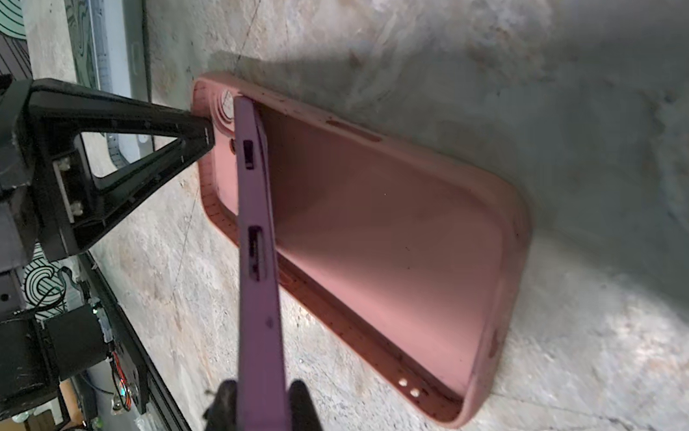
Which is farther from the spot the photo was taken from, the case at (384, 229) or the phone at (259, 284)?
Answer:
The more distant is the case.
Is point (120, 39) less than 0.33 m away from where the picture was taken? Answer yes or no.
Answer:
yes
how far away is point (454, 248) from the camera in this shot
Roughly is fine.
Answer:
Approximately 0.13 m.
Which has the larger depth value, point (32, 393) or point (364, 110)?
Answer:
Point (32, 393) lies farther out.
